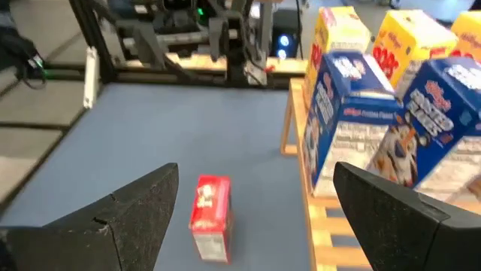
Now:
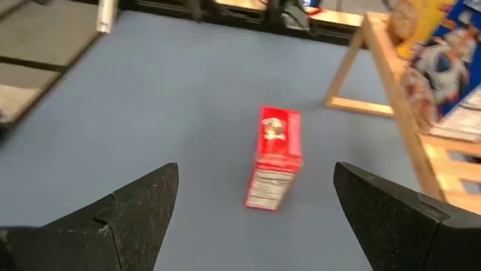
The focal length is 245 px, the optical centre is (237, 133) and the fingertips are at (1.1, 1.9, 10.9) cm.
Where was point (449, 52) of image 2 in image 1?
[313, 134]
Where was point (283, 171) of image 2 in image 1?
[214, 233]
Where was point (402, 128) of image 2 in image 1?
[301, 189]
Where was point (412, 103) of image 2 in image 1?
[305, 169]
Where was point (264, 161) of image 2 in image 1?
[196, 226]
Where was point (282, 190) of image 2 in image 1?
[222, 246]
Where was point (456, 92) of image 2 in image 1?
[315, 166]
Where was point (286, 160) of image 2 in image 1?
[213, 224]
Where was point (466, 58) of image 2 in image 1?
[316, 142]
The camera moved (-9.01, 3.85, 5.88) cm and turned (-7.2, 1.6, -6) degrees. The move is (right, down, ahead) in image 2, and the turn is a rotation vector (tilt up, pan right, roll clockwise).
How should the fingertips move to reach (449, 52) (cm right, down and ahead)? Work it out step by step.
Same point in image 1: (313, 134)
Lens distortion: small
Without the rotation = (313, 134) rotated by (7.2, -1.6, 6) degrees = (307, 111)
Parallax in x = 307 − 449 = -142 px
Pixels from centre = 307 − 237 = 70 px
Depth = (focal length × move right − pixels from centre × move ahead) / parallax = (245 × (-9.01) − 70 × 5.88) / (-142) = (-2207.45 − 411.6) / (-142) = -2619.05 / (-142) = 18.4 cm
Right of the camera ≈ 16.2 cm
Down from the camera ≈ -6.2 cm
From the fingertips = (right, down, depth) − fingertips = (16.2, -6.2, 18.4) − (1.1, 1.9, 10.9) = (15.1, -8.1, 7.5) cm
If I closed now, would that point be between the fingertips? no
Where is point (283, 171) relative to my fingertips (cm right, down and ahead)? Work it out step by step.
Same point in image 1: (214, 233)
Lens distortion: small
Without the rotation = (214, 233) rotated by (7.2, -1.6, 6) degrees = (200, 196)
Parallax in x = 200 − 283 = -83 px
Pixels from centre = 200 − 237 = -37 px
Depth = (focal length × move right − pixels from centre × move ahead) / parallax = (245 × (-9.01) − (-37) × 5.88) / (-83) = (-2207.45 − (-217.56)) / (-83) = -1989.89 / (-83) = 24.0 cm
Right of the camera = (x − centre x) × depth / focal length = (283 − 237) × 24.0 / 245 = 4.5 cm
Down from the camera = (y − centre y) × depth / focal length = (171 − 133) × 24.0 / 245 = 3.7 cm
From the fingertips = (right, down, depth) − fingertips = (4.5, 3.7, 24.0) − (1.1, 1.9, 10.9) = (3.4, 1.8, 13.1) cm
If I closed now, would that point be between the fingertips? no
